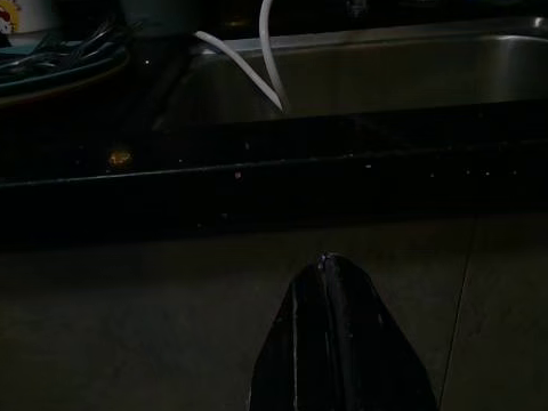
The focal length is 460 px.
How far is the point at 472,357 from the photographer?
39.0cm

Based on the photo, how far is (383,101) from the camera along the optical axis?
707 mm

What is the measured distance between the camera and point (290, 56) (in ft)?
2.211

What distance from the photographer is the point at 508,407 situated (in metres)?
0.427

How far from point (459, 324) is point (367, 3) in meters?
0.525

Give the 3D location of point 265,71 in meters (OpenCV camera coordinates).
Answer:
(-0.013, -0.196, 0.671)

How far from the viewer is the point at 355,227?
0.312 m

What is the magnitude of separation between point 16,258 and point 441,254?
0.301 meters

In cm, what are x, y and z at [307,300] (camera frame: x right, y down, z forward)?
(0.6, 1.8, 8.7)

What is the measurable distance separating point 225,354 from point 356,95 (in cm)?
46.6

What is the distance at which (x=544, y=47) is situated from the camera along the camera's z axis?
0.634 meters

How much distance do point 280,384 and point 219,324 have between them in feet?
0.986

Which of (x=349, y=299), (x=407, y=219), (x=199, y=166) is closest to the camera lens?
(x=349, y=299)

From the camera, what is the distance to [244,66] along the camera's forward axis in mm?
650

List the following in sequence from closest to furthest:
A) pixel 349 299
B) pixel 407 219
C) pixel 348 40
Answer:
1. pixel 349 299
2. pixel 407 219
3. pixel 348 40

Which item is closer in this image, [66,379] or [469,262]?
[469,262]

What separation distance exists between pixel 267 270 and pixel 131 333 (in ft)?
0.411

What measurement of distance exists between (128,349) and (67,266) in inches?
3.57

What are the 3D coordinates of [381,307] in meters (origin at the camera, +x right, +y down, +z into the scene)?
(0.020, 0.019, 0.086)

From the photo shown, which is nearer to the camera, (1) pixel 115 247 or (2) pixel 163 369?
(1) pixel 115 247

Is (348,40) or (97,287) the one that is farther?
(348,40)

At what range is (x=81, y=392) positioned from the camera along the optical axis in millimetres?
400

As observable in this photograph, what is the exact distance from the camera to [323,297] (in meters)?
0.087
